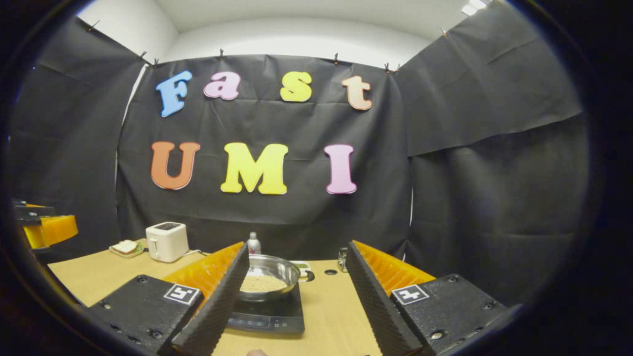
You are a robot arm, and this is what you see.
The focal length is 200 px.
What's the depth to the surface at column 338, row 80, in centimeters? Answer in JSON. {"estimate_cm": 122}
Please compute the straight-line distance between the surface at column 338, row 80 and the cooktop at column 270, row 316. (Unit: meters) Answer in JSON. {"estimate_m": 1.48}
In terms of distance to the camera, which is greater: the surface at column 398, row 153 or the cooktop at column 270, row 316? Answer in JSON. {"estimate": "surface at column 398, row 153"}
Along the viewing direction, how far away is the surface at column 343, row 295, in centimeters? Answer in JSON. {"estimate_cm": 54}
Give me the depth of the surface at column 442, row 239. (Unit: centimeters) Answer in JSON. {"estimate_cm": 79}
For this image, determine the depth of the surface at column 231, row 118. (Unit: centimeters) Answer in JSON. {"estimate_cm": 107}
